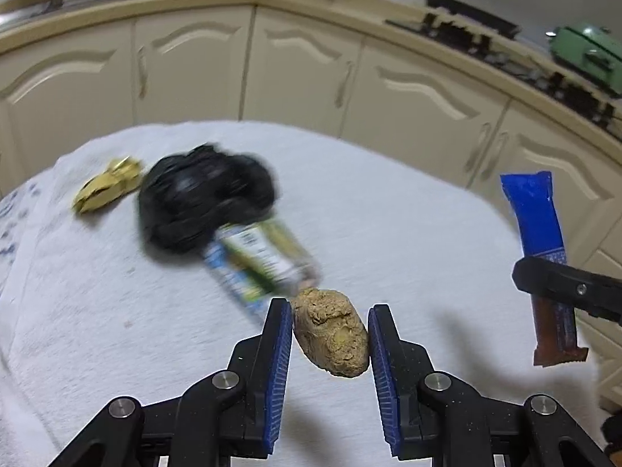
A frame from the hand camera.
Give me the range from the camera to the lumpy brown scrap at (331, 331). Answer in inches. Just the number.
4.6

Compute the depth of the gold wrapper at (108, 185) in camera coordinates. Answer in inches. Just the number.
11.5

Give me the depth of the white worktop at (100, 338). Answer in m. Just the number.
0.208

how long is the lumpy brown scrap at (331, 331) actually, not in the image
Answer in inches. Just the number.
1.4

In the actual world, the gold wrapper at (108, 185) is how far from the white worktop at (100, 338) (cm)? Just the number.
14.8

